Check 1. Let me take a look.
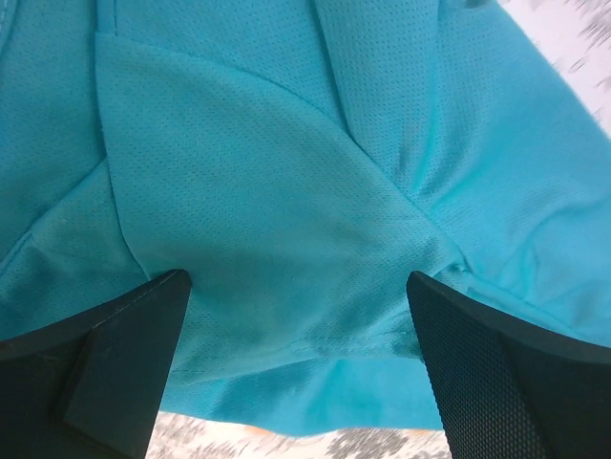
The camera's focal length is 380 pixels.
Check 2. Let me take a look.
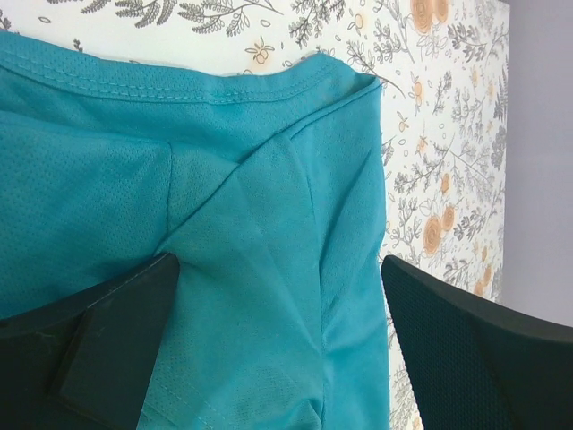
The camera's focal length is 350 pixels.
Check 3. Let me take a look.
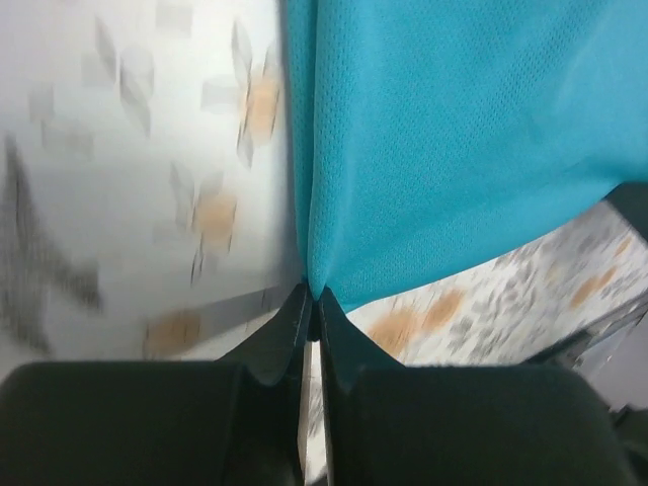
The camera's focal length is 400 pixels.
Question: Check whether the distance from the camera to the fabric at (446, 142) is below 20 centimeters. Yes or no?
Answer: Yes

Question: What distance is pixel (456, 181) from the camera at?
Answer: 15.4 centimeters

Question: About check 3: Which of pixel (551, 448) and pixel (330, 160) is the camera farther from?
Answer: Pixel (330, 160)

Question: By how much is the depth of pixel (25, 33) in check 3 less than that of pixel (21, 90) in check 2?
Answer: 3.4 centimeters

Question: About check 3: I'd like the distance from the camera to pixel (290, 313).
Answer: 11.2 centimeters

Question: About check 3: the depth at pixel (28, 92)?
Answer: 7.9 centimeters

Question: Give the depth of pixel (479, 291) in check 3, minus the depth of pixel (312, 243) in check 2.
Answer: 3.9 centimeters

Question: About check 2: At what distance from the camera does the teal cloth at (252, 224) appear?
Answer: 17.2 centimeters

